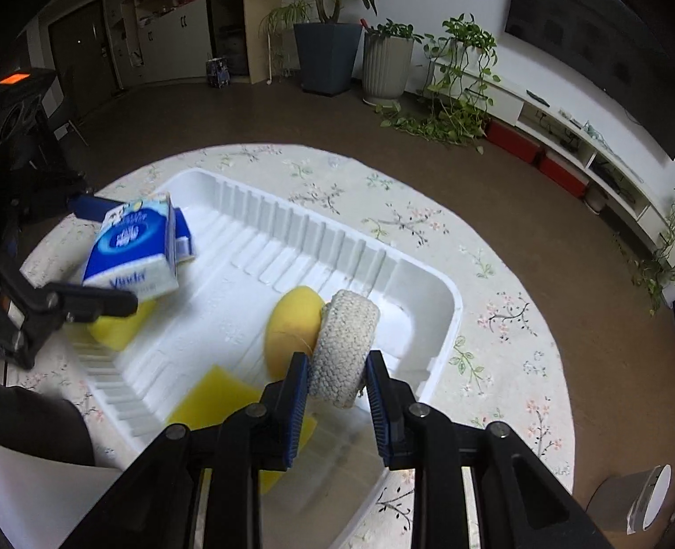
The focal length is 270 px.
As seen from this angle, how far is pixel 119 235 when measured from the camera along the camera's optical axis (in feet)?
0.367

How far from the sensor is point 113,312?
0.327 feet

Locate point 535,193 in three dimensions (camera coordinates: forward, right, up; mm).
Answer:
(1074, 1006, 429)

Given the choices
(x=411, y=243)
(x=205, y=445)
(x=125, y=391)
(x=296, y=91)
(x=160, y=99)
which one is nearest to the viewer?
(x=205, y=445)

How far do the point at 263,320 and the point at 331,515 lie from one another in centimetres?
13.2

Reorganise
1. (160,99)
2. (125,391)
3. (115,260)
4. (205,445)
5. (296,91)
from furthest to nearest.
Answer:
1. (160,99)
2. (296,91)
3. (125,391)
4. (115,260)
5. (205,445)

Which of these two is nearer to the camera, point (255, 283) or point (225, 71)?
point (255, 283)

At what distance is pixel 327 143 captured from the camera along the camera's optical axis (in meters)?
1.156

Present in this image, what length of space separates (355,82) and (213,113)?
1.029 metres

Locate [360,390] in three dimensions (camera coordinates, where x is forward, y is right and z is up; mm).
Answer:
(114, 11, -52)

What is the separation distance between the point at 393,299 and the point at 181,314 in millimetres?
154

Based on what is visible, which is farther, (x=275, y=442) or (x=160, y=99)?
(x=160, y=99)

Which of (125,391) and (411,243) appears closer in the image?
(125,391)

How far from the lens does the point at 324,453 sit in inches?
5.08

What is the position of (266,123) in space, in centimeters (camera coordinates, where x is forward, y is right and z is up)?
(128.4, -38.2, 83.2)

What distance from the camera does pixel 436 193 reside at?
0.984 meters

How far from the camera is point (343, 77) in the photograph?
4.753 ft

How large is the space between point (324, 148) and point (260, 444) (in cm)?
123.0

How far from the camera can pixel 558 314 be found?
71.4cm

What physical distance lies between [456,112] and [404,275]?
139.1 cm

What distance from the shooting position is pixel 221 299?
0.181 m

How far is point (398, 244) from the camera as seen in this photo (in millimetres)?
215

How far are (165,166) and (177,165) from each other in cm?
1.9
